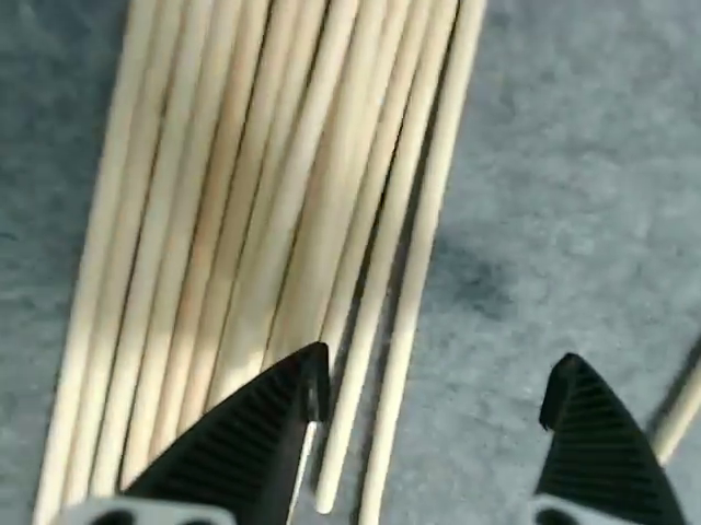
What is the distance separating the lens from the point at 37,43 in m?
0.110

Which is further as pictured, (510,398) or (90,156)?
(510,398)

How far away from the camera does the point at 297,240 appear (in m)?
0.125

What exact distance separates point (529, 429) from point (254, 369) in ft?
0.264

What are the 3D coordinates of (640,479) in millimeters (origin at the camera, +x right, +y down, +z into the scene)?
(46, 36, 81)

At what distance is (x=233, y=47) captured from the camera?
11.5 cm

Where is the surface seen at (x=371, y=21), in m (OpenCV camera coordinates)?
(0.002, -0.057, 0.116)

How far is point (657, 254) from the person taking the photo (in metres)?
0.138

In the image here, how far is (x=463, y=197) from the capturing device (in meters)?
0.128

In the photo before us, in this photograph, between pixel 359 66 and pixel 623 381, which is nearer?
pixel 359 66

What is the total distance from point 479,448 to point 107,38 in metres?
0.142

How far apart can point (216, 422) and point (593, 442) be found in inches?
2.71

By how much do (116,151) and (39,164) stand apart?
18 millimetres

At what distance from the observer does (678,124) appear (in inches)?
5.16

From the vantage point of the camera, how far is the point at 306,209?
0.124 m

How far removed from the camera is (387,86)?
4.77 inches

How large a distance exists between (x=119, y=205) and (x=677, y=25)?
0.146 meters

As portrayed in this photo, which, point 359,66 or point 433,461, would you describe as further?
point 433,461

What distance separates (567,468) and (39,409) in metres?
0.124

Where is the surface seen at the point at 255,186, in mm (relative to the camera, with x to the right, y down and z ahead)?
(-27, -19, 122)

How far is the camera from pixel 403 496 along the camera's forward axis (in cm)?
14.2
